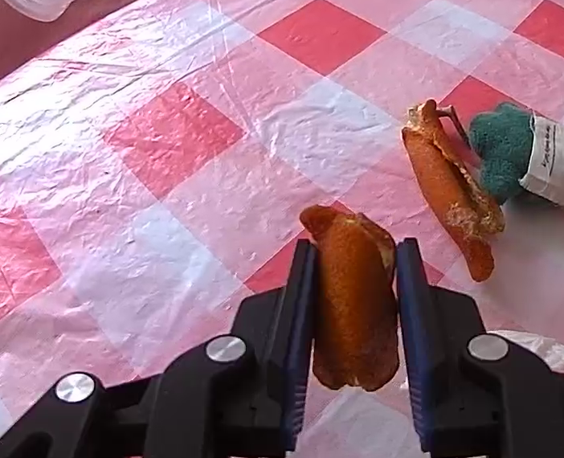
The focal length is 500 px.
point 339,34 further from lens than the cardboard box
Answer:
I can't find the cardboard box in this picture.
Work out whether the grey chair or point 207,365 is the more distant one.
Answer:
I can't spot any grey chair.
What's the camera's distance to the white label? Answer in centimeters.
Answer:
18.0 cm
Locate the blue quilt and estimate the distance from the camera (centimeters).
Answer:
This photo doesn't show any blue quilt.
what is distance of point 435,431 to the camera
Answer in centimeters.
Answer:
6.8 cm
